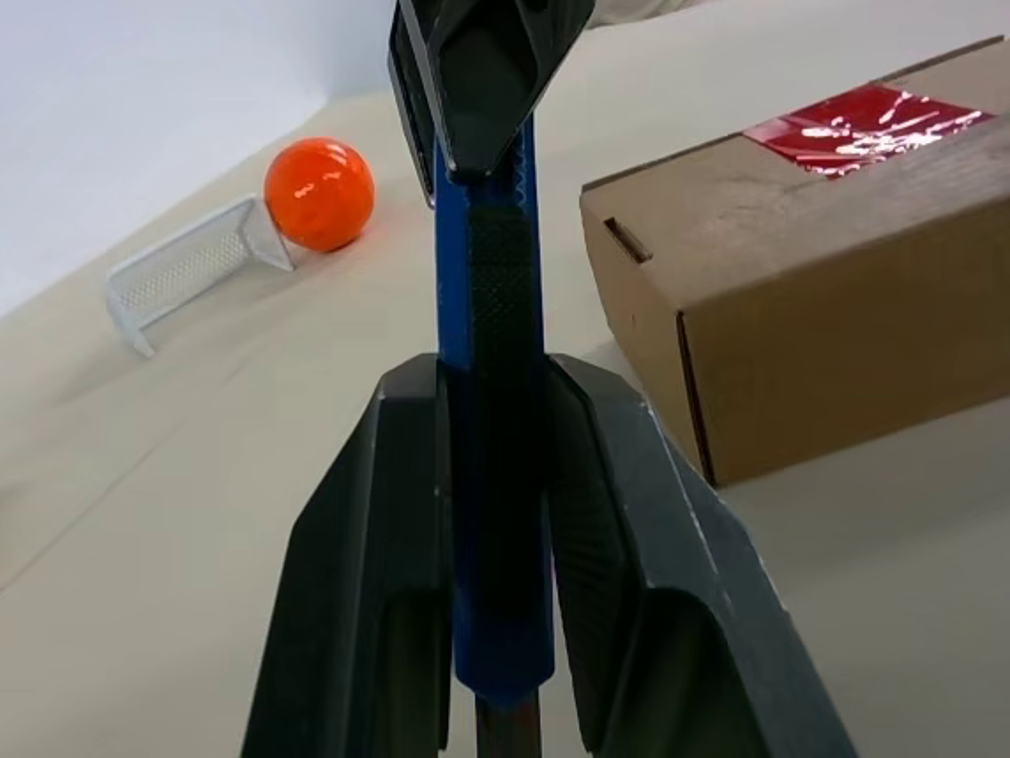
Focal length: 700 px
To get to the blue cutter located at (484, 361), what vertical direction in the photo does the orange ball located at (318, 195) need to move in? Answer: down
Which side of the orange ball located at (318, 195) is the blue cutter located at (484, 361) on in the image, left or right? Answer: right
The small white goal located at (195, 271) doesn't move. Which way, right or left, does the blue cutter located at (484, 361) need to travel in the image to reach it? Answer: left
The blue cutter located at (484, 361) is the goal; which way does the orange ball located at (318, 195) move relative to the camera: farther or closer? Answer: closer
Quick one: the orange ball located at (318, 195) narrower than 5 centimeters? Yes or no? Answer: no
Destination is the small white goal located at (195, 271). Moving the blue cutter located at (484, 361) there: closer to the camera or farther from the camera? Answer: farther
